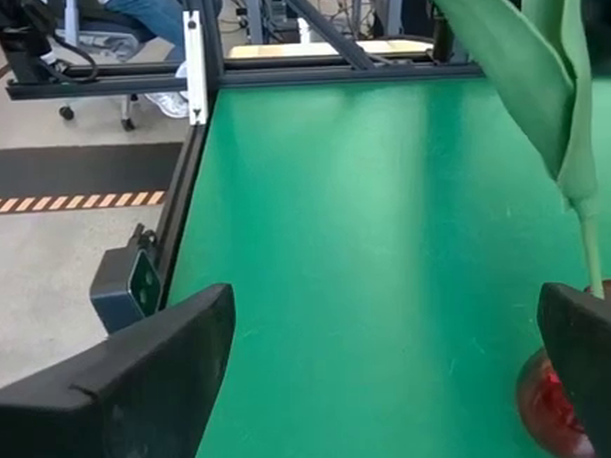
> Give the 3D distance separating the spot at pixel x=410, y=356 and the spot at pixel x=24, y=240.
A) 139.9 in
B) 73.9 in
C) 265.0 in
B) 73.9 in
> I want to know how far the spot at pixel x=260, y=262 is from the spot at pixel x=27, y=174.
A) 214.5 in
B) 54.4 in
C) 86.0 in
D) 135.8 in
C) 86.0 in
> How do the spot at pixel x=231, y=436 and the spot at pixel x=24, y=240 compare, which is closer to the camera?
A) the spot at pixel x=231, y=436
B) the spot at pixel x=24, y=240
A) the spot at pixel x=231, y=436
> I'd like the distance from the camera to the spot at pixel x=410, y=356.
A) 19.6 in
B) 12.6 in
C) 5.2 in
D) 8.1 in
B) 12.6 in
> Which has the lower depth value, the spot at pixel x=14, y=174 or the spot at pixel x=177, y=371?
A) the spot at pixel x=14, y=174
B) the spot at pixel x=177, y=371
B) the spot at pixel x=177, y=371
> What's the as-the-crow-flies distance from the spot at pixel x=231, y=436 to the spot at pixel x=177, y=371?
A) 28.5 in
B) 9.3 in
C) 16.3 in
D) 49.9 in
B) 9.3 in
